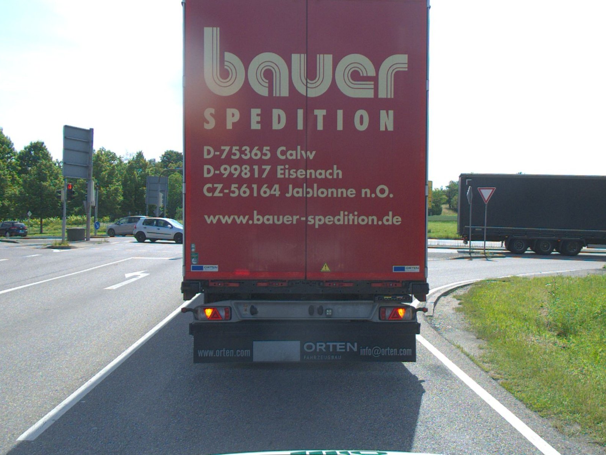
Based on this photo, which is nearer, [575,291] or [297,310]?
[297,310]

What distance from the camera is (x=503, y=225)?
32.0m

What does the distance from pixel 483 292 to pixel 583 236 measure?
65.8 feet

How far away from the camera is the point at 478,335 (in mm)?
8978

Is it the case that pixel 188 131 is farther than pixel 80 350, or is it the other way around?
pixel 80 350

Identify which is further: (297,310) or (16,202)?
(16,202)

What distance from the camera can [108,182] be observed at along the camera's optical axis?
7563cm

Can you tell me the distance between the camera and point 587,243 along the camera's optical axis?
1237 inches

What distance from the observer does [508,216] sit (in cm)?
3201

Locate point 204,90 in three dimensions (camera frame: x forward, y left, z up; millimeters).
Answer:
(6246, 1003, 1329)

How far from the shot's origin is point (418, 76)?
6.25 metres

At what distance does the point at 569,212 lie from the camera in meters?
31.4

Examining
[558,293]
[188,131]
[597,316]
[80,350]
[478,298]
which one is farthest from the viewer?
[558,293]

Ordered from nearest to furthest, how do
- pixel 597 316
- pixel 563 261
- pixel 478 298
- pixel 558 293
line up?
pixel 597 316, pixel 478 298, pixel 558 293, pixel 563 261

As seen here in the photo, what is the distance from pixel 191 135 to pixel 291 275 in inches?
66.6

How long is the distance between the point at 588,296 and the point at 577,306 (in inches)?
42.4

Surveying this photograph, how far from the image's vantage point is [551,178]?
3149 cm

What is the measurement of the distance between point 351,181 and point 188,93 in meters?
1.86

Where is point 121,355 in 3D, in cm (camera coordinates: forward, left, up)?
(704, 209, -140)

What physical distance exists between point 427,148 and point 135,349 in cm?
407

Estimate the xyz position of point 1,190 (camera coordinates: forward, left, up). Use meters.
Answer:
(73.77, 36.32, 4.21)

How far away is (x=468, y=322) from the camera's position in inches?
398

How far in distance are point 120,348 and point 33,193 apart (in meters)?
70.4
